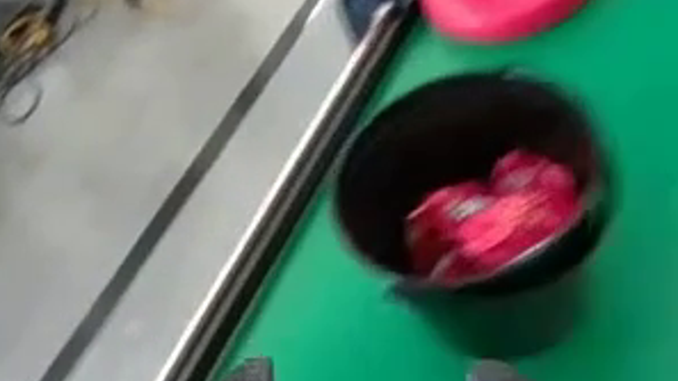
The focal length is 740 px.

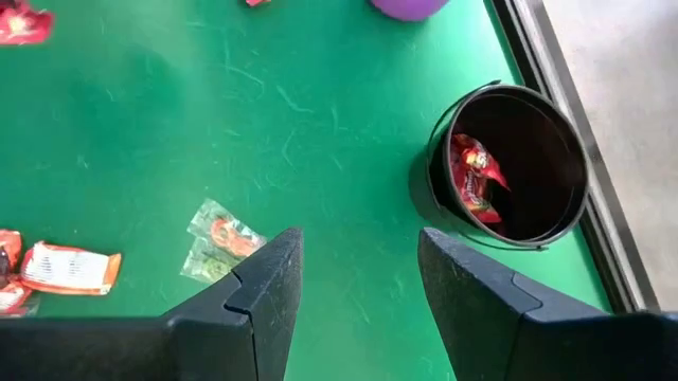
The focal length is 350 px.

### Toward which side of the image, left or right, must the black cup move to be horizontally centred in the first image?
left

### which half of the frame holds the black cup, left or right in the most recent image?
right

